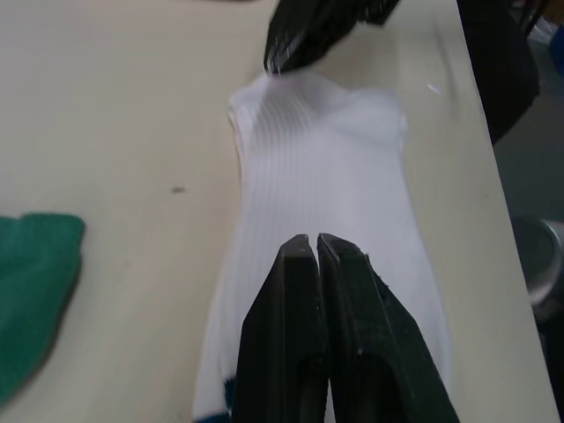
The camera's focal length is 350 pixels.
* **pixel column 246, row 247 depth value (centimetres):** 15
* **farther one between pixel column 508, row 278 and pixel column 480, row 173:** pixel column 480, row 173
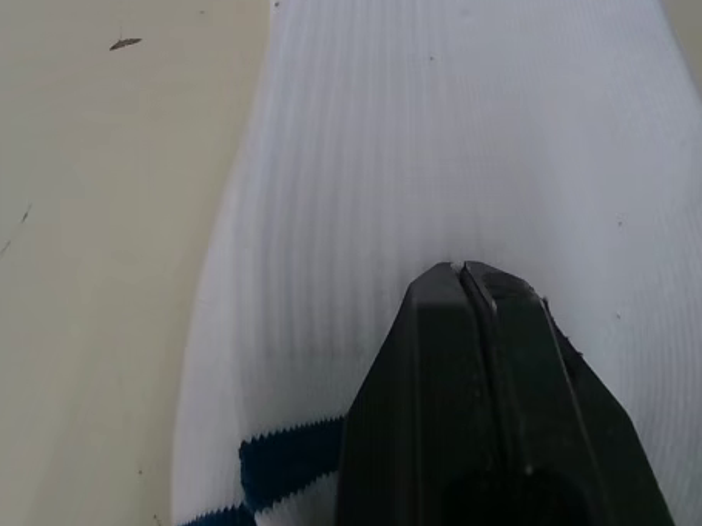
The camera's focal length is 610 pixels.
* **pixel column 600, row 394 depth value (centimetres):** 6
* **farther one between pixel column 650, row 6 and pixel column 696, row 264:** pixel column 650, row 6
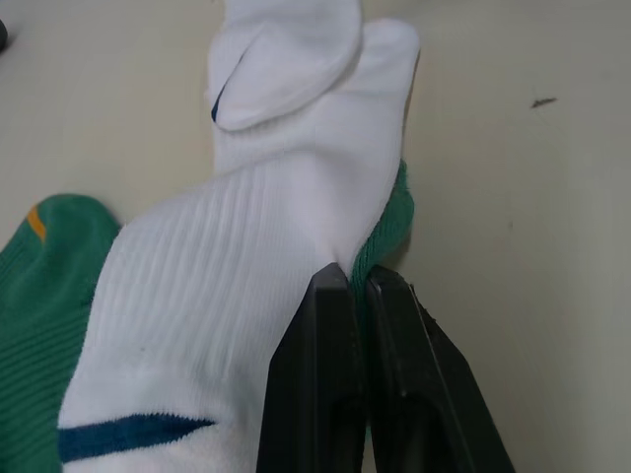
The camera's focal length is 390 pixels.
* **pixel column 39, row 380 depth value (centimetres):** 14
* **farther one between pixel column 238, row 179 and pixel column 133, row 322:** pixel column 238, row 179
